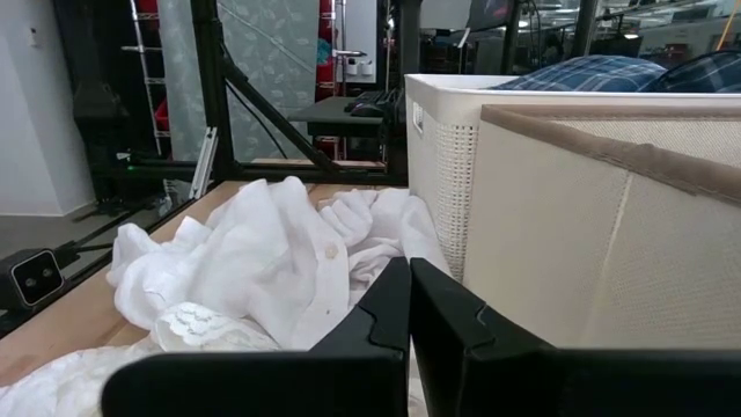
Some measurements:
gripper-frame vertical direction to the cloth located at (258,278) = down
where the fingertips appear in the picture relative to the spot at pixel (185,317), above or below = above
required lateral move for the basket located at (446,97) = right
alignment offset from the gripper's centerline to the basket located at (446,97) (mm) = 44 right; 36 up
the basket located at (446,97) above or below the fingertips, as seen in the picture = above
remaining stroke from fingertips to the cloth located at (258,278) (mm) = 156
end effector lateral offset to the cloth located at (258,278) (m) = 0.10 left
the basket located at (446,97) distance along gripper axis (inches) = 8
